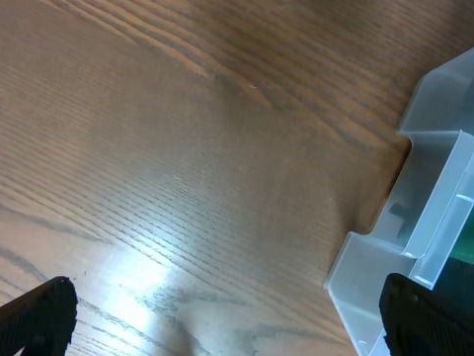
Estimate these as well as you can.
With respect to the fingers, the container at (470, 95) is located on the right.
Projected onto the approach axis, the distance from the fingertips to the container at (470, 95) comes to 0.164 m.
